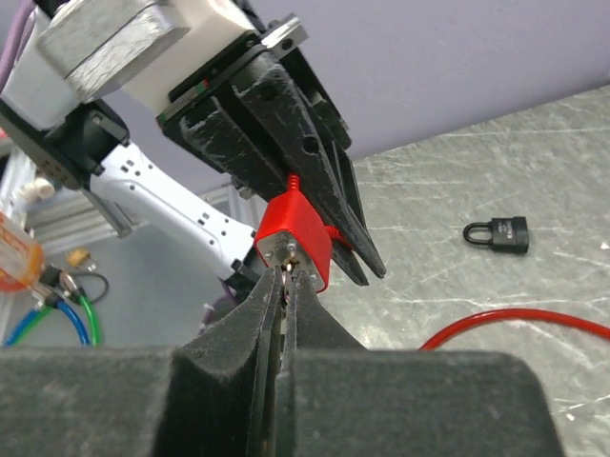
Question: What is the depth value of the point at <581, 84>, in mm?
Answer: About 825 millimetres from the camera.

Question: Quick one: depth of the small black padlock at pixel <498, 233>, in mm?
Answer: About 608 millimetres from the camera.

Question: The point at <326, 240> vs the point at <581, 76>: is the first one nearer the camera?
Answer: yes

Question: Estimate the camera's range to the point at <334, 214>. (in mm)
Answer: Around 208 millimetres.

Question: How far does the camera sit from the point at <381, 102>, in mm?
Answer: It's about 750 millimetres away.

